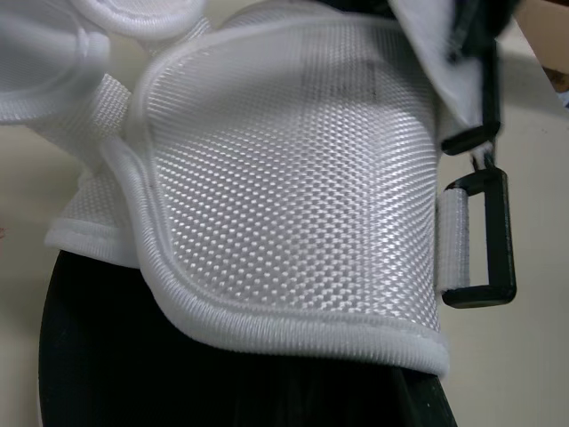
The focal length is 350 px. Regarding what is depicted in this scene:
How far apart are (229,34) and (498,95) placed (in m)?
0.058

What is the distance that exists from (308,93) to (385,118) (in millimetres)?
16

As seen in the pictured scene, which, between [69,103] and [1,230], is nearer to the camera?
[69,103]

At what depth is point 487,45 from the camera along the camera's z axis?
66mm

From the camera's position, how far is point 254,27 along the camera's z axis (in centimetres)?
7.6

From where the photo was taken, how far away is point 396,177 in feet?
0.208

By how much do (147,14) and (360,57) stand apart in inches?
1.76

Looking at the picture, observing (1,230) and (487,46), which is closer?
(487,46)

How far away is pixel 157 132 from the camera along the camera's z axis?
0.070 m

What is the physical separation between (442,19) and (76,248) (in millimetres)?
85

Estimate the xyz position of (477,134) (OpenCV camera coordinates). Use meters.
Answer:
(0.039, -0.016, 0.070)

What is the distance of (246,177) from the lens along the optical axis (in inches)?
2.50

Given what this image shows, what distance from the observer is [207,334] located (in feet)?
0.173

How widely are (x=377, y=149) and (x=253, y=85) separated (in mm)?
28

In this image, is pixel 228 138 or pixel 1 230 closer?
pixel 228 138

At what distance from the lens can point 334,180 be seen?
0.060m

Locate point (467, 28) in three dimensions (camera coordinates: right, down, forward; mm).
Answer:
(33, -34, 63)

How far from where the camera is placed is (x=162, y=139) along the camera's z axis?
0.228ft

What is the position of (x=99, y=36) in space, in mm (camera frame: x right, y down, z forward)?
(-35, -34, 65)

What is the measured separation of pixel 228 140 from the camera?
68mm

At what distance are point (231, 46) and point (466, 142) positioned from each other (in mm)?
54
